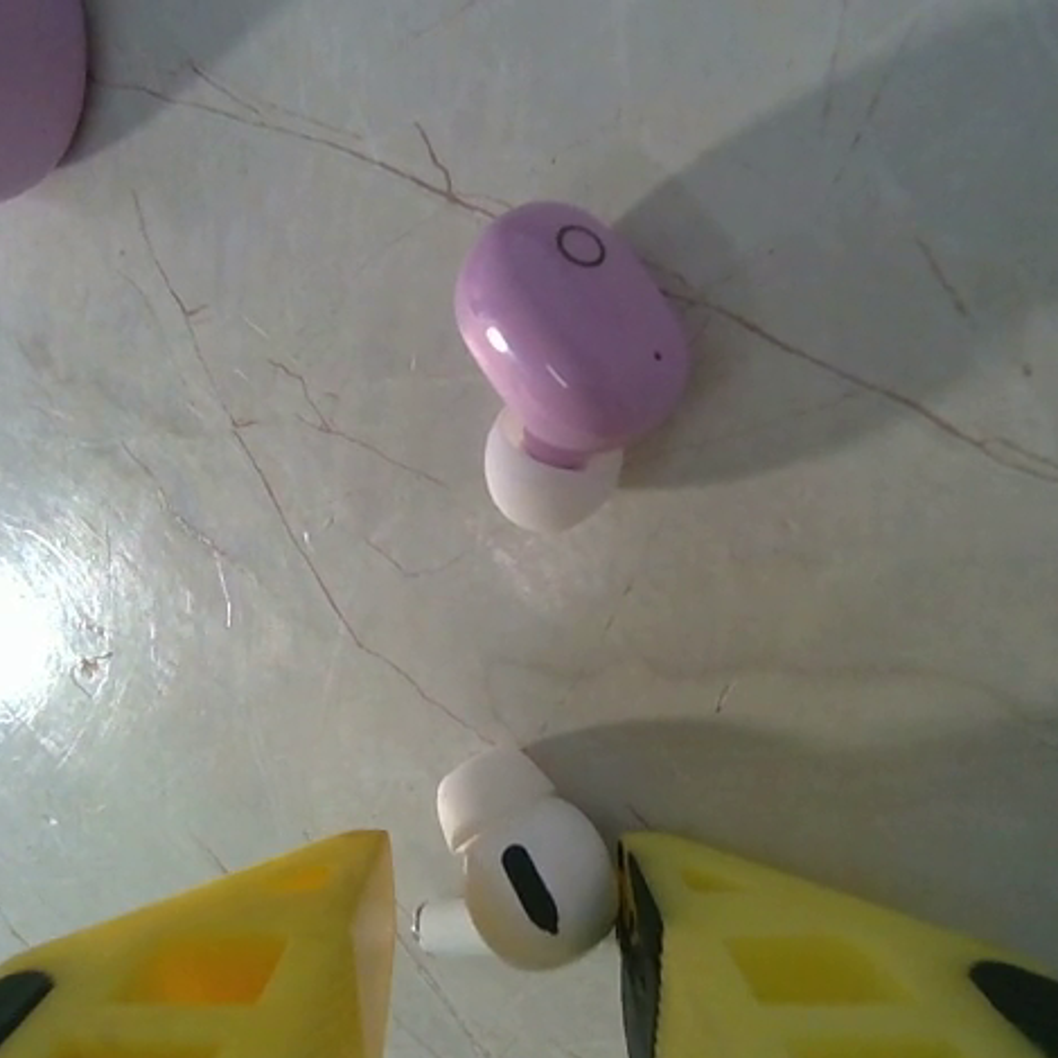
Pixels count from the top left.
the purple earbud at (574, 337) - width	1.6 cm
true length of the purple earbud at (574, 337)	2.6 cm
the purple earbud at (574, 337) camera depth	6.8 cm
